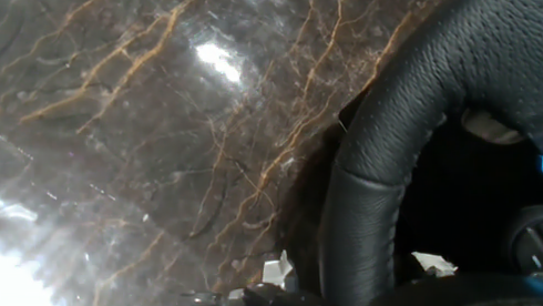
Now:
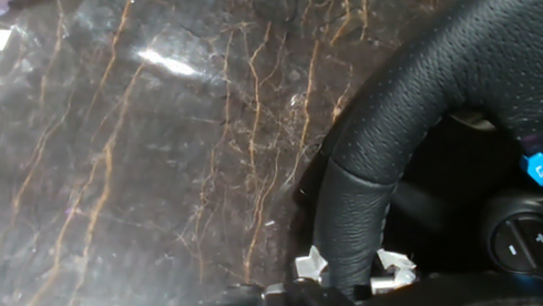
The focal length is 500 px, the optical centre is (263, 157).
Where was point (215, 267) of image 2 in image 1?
[233, 165]
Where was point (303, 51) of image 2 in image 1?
[393, 14]
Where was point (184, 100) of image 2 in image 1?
[264, 4]
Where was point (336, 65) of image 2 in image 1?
hidden
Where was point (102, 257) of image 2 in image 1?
[129, 105]
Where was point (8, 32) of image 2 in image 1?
out of view
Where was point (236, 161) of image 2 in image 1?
[291, 80]
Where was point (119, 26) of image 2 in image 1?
out of view
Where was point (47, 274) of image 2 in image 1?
[70, 94]
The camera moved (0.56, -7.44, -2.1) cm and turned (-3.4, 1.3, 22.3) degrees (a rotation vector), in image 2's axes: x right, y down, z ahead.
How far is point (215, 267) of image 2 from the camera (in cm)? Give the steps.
In image 1: (233, 165)
Lens distortion: small
Without the rotation = (233, 165) rotated by (3.4, -1.3, -22.3) degrees = (221, 149)
Disparity in y = 149 - 267 = -118 px
Pixels from centre = 149 - 157 = -8 px
Depth = (focal length * move down - pixels from centre * move ahead) / disparity = (500 * (-7.44) - (-8) * (-2.1)) / (-118) = (-3720 - 16.8) / (-118) = -3736.8 / (-118) = 31.7 cm
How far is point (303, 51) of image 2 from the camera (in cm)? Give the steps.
In image 1: (393, 14)
Lens distortion: small
Without the rotation = (393, 14) rotated by (3.4, -1.3, -22.3) degrees = (313, -55)
Disparity in y = -55 - 51 = -106 px
Pixels from centre = -55 - 157 = -212 px
Depth = (focal length * move down - pixels from centre * move ahead) / disparity = (500 * (-7.44) - (-212) * (-2.1)) / (-106) = (-3720 - 445.2) / (-106) = -4165.2 / (-106) = 39.3 cm
